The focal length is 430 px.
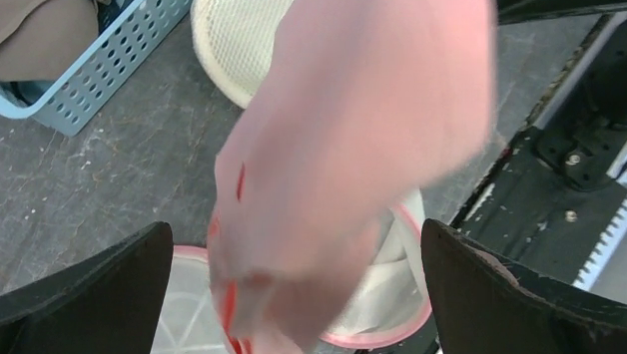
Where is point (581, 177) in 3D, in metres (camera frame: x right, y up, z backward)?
(0.255, 0.000, -0.416)

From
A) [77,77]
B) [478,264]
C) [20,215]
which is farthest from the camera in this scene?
[20,215]

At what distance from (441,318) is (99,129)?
1.172 ft

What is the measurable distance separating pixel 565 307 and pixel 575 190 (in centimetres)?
39.9

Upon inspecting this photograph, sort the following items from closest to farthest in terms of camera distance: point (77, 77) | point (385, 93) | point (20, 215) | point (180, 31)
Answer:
point (385, 93) < point (77, 77) < point (20, 215) < point (180, 31)

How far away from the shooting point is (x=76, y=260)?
0.359 metres

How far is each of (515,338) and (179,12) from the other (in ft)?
1.323

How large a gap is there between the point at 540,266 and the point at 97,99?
426mm

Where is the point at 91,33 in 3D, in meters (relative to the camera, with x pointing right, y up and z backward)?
(-0.196, 0.127, -0.373)

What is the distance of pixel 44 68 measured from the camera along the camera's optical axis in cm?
34.7

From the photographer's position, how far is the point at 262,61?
1.196 feet

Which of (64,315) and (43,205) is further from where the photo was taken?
(43,205)

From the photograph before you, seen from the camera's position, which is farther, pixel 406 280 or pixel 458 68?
pixel 406 280

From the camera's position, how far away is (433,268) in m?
0.134

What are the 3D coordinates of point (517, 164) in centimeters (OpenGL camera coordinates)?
(19.7, 1.2, -42.1)

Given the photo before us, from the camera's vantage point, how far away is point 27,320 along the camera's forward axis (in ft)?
0.227

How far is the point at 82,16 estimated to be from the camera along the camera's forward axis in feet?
1.194

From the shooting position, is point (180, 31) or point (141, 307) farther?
point (180, 31)

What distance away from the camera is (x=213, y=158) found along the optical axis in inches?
15.42

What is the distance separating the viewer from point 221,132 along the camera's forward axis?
0.398 metres

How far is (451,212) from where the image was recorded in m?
0.405

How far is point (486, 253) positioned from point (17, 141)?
16.10 inches

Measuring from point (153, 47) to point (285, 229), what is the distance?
0.373 metres
